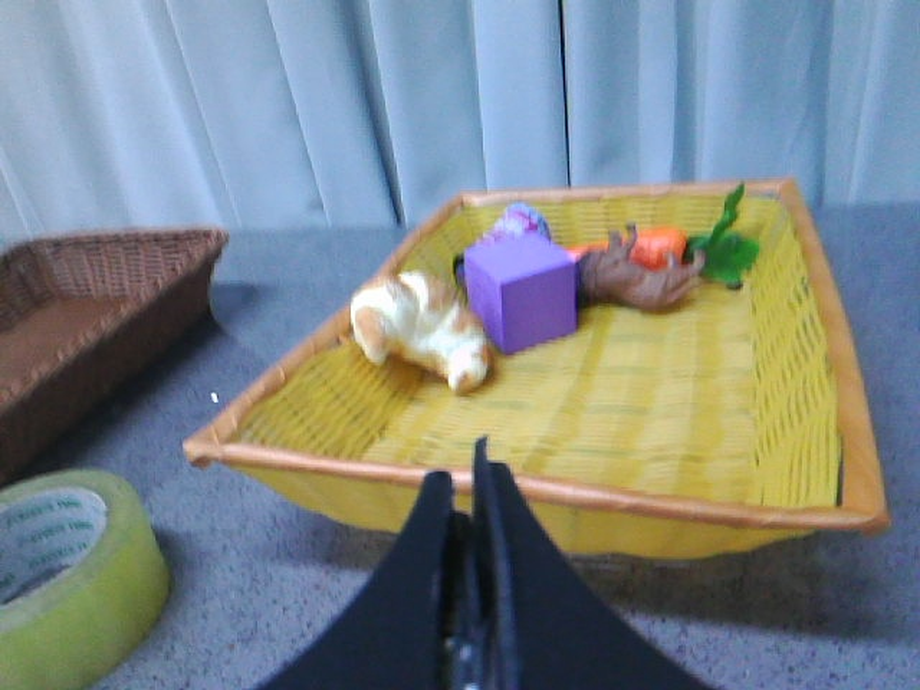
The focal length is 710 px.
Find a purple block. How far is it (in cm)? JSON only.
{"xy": [519, 276], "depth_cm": 47.5}
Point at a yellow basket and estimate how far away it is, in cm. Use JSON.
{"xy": [700, 430], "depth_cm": 39.6}
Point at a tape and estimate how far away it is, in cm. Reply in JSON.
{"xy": [84, 574], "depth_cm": 31.3}
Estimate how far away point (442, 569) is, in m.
0.08
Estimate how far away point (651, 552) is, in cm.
30.6
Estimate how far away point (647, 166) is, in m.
0.71
